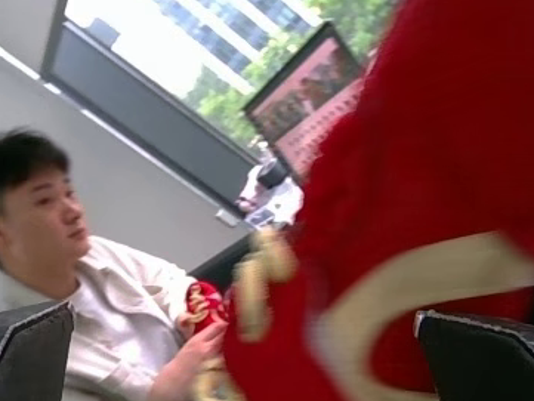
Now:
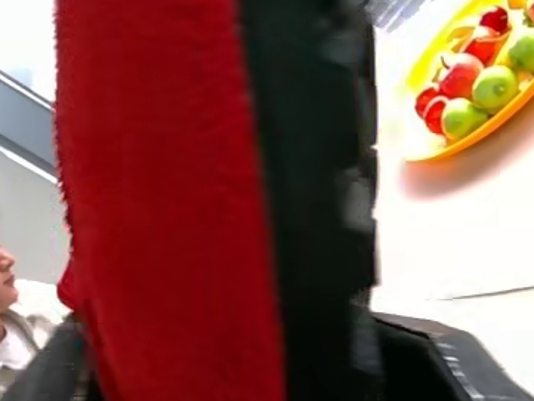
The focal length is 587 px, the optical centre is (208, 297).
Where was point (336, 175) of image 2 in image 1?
moved
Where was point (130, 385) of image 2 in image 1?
moved
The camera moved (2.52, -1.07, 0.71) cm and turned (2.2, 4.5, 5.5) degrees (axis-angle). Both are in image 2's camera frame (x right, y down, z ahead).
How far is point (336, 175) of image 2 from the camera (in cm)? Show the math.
Match in image 1: it moved, so can't triangulate
Depth by eye ~ 6.0 cm
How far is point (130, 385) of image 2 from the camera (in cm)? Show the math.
Match in image 1: it moved, so can't triangulate
Depth by eye ~ 6.4 cm
